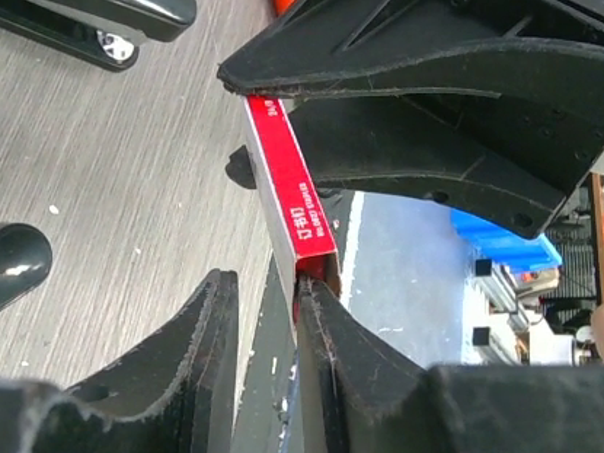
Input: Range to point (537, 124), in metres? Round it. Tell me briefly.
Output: The z-distance from the camera to point (537, 124) is 0.20 m.
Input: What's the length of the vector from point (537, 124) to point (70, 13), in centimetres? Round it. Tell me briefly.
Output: The distance separating point (537, 124) and point (70, 13) is roughly 23 cm.
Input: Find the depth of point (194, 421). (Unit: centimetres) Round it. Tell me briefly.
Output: Point (194, 421) lies at roughly 6 cm from the camera.
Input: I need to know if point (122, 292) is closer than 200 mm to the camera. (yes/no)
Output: No
